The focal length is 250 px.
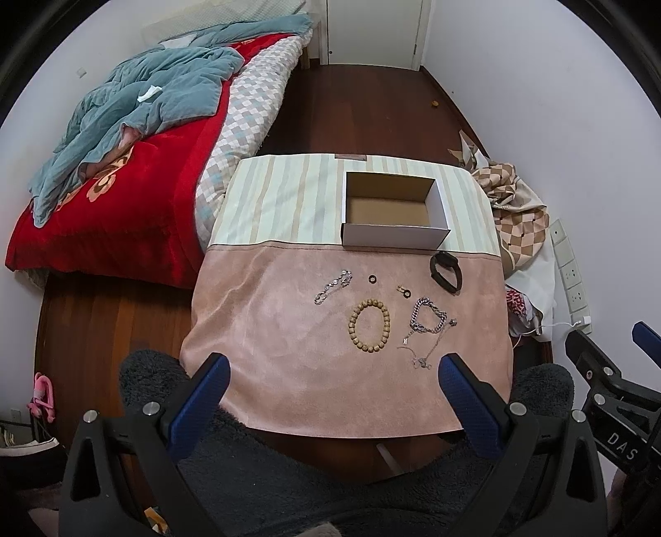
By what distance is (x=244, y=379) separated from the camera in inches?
13.90

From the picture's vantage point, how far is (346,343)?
379 millimetres

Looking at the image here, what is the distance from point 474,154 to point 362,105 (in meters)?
0.887

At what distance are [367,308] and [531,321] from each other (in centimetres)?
68.9

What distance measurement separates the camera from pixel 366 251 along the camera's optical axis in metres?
0.439

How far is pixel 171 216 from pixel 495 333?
0.685 m

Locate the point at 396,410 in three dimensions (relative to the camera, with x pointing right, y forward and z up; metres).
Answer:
(0.096, 0.337, -0.195)

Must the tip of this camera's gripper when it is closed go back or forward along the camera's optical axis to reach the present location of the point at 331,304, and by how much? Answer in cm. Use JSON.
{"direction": "forward", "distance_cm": 27.3}

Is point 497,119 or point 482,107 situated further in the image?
point 482,107

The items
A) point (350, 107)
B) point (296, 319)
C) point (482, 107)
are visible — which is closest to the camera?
point (296, 319)

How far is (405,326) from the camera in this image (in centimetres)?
38.9

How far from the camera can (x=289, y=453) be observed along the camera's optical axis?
0.671m

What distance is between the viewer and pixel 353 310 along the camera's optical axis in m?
0.399

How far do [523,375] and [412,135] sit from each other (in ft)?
4.431

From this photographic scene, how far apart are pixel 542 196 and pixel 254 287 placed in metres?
1.104

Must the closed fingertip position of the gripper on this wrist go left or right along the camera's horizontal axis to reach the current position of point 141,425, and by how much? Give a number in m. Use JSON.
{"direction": "left", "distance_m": 0.062}

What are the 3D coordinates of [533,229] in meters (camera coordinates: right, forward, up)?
(0.722, 0.690, 0.186)

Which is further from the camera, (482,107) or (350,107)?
(350,107)

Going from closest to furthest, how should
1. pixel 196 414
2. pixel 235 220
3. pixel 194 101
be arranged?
pixel 196 414 < pixel 235 220 < pixel 194 101

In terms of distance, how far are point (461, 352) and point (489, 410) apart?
0.349m

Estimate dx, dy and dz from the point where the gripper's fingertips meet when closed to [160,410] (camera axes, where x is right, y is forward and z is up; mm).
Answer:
(-60, -66, -11)

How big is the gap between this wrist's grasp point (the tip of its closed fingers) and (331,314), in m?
0.267

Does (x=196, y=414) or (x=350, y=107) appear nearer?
(x=196, y=414)

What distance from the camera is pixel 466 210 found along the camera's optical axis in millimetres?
475

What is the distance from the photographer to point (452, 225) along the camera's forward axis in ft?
1.521

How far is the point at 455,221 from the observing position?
1.531 ft

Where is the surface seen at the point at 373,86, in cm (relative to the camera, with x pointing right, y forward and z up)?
(30.8, 149.5, 148.3)
